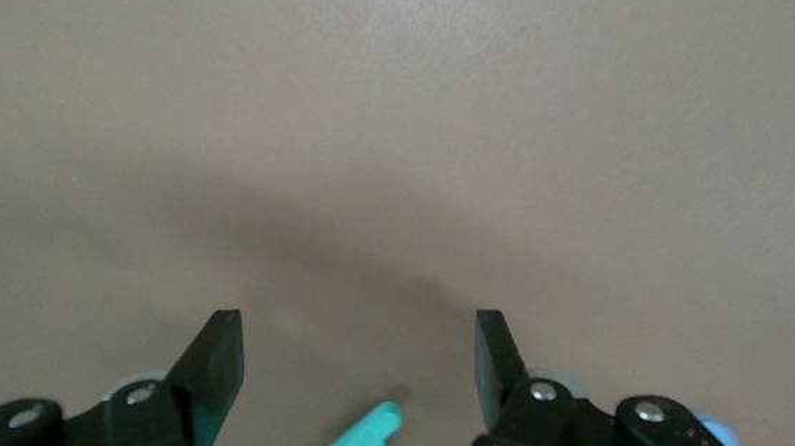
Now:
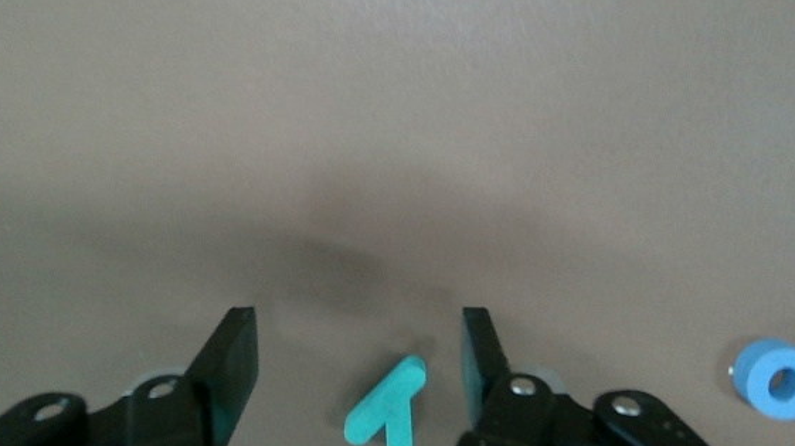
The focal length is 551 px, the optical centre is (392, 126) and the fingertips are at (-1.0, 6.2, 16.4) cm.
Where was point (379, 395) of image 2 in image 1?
[355, 434]
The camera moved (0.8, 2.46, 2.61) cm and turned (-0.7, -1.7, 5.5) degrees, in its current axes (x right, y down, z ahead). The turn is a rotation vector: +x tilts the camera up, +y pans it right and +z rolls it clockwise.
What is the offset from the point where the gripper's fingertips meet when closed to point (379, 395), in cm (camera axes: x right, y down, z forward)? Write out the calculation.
Same point in image 1: (355, 434)
Lens distortion: small
Corrected for the turn = (355, 434) rotated by (0.7, 1.7, -5.5) degrees = (401, 426)
Parallax in y = 426 - 395 = 31 px
Pixels from centre = 426 - 126 = 300 px
Depth = (focal length * move down - pixels from centre * move ahead) / parallax = (551 * 2.46 - 300 * 2.61) / 31 = (1355.46 - 783) / 31 = 572.46 / 31 = 18.5 cm
Right of the camera = (x - centre x) * depth / focal length = (379 - 392) * 18.5 / 551 = -0.4 cm
Down from the camera = (y - centre y) * depth / focal length = (395 - 126) * 18.5 / 551 = 9.0 cm
From the fingertips = (right, down, depth) - fingertips = (-0.4, 9.0, 18.5) - (-1.0, 6.2, 16.4) = (0.6, 2.8, 2.1) cm
Between the fingers? no
